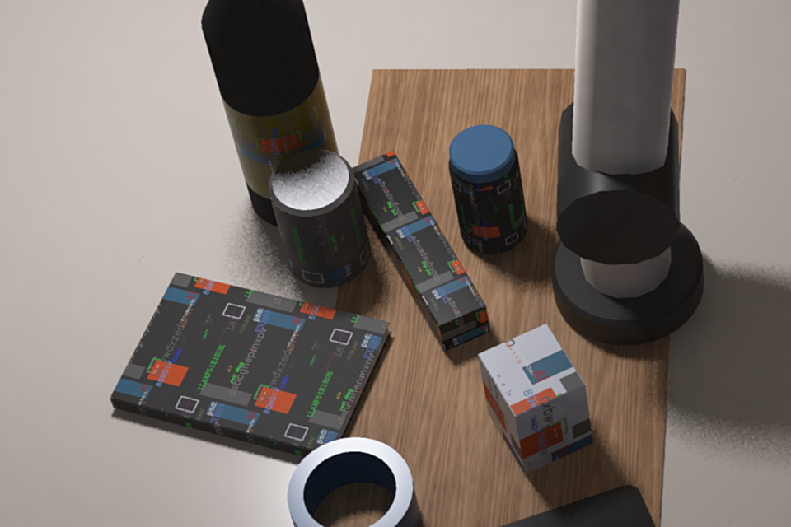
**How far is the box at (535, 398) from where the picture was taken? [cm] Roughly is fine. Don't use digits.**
one hundred ninety-four centimetres

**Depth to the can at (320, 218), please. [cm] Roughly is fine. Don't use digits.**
two hundred six centimetres

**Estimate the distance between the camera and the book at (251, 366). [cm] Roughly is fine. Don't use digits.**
two hundred nine centimetres

